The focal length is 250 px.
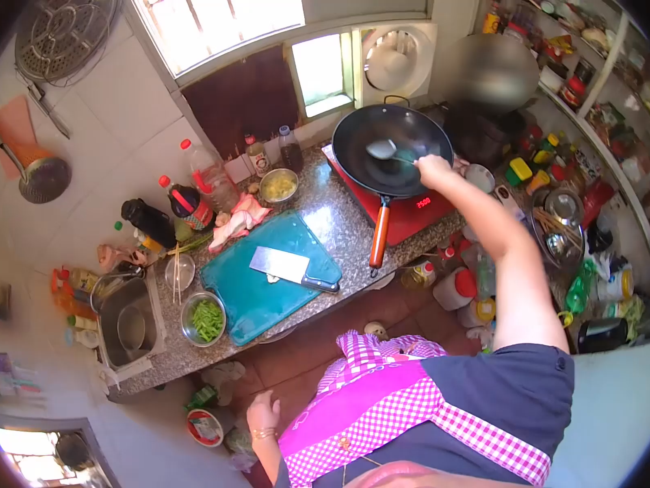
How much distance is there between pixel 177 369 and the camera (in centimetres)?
66.0

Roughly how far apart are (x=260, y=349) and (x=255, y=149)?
1.144 m

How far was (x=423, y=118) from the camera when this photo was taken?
2.218 feet

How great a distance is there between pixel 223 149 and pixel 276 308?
1.712 ft

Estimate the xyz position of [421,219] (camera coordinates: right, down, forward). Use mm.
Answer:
(291, -74, 712)

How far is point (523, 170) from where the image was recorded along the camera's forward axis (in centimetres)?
69.3

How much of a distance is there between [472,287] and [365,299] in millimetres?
603

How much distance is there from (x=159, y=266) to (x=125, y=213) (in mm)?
274

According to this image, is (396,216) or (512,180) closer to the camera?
(396,216)

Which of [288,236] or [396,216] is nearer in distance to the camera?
[396,216]

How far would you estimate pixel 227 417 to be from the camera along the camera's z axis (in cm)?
106.9

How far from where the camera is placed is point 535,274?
0.763 ft

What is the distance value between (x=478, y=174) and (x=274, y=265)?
0.767 metres

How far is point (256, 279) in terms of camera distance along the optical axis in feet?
2.452

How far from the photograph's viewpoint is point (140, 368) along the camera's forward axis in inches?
26.24

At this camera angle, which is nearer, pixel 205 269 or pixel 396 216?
pixel 396 216

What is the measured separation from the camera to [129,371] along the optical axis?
661 millimetres

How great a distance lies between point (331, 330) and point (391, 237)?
0.867 metres

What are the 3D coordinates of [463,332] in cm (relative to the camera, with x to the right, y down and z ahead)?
(81.6, 52.2, 123.7)

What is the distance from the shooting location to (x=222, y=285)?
2.448ft

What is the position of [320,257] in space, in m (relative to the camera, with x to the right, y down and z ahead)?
(-0.012, 0.042, 0.754)
